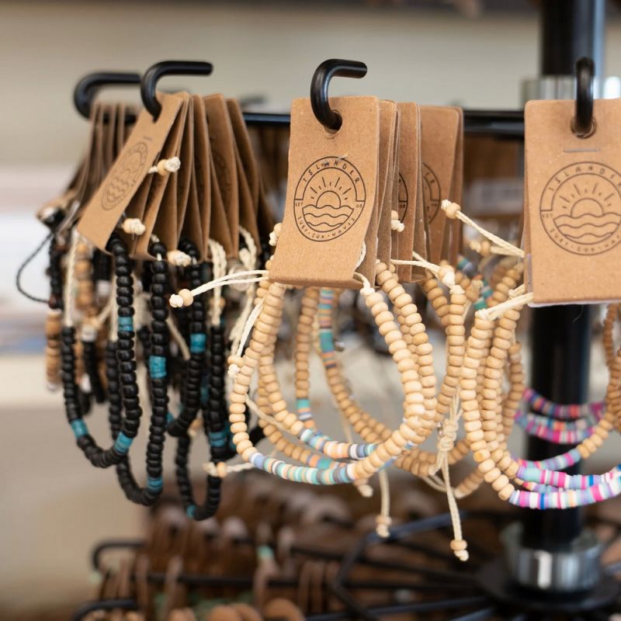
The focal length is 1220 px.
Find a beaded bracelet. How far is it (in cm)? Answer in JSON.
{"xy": [203, 401], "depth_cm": 39.4}
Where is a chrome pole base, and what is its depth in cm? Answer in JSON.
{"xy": [554, 563], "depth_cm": 45.2}
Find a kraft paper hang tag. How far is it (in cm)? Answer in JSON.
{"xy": [328, 195], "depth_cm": 34.6}
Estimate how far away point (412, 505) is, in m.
0.613
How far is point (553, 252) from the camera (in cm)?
33.1
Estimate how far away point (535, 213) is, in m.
0.335
